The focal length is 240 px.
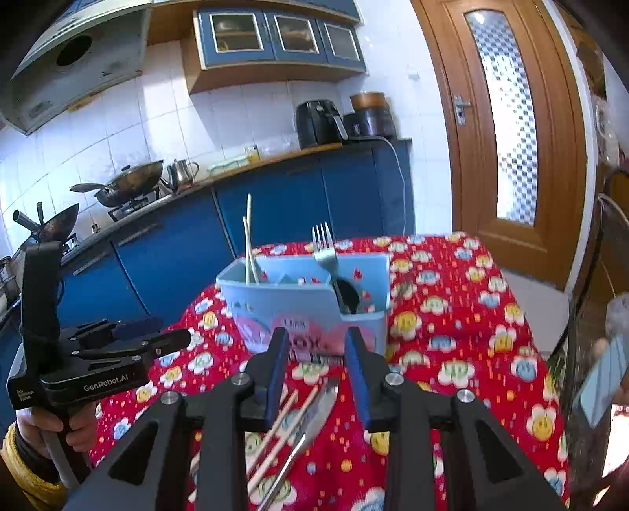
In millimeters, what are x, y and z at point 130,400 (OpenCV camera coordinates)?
(-269, 186, 236)

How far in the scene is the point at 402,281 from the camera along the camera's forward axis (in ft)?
1.206

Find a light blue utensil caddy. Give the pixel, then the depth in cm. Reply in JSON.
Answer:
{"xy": [307, 299], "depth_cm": 22.6}

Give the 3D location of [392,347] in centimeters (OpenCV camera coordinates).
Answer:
(9.9, 9.5, 28.8)

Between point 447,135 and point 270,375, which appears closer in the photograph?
point 270,375

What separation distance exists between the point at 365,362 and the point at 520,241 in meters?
1.521

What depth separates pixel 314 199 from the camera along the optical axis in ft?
3.271

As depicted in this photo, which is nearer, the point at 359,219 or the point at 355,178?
the point at 355,178

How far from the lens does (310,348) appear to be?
0.261 metres

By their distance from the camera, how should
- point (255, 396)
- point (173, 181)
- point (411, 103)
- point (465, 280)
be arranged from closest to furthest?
1. point (255, 396)
2. point (465, 280)
3. point (173, 181)
4. point (411, 103)

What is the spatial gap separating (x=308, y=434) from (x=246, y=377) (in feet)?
0.529

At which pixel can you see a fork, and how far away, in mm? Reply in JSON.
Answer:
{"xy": [324, 252], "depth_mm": 271}

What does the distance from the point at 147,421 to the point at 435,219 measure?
169.7 centimetres

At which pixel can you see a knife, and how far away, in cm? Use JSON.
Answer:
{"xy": [315, 421], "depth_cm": 20.2}

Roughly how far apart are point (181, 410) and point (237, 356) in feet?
0.847

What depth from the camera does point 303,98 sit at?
130.6cm

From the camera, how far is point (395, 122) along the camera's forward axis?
4.266ft

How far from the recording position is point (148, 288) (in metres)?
0.659

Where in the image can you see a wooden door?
(507, 130)

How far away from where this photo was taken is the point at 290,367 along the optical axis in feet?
0.891

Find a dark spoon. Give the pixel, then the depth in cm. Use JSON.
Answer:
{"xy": [348, 293], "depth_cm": 26.8}

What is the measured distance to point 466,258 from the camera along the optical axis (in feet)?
1.264
